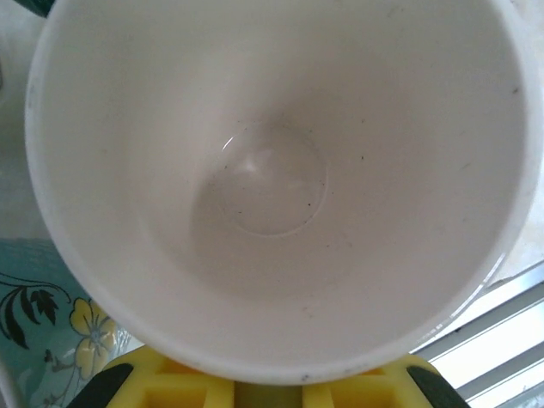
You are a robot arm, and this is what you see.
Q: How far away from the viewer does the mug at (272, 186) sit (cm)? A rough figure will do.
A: 14cm
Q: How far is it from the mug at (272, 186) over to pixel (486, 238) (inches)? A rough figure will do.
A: 3in
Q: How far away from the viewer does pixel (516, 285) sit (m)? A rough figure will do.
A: 0.18m
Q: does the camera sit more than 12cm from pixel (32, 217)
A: yes
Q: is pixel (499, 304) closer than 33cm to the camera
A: yes
